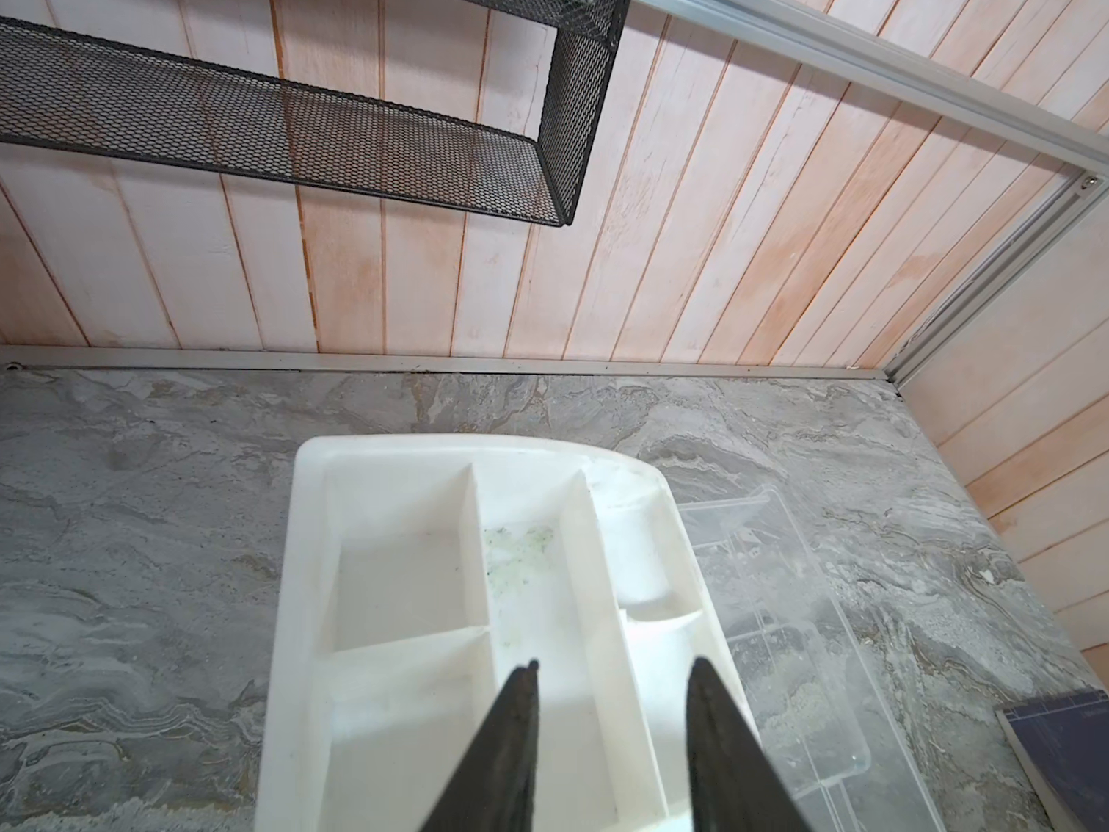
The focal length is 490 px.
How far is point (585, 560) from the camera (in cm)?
22.2
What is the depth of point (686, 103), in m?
0.453
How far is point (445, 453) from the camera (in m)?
0.194
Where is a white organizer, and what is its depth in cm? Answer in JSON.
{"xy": [479, 551], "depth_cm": 18.4}
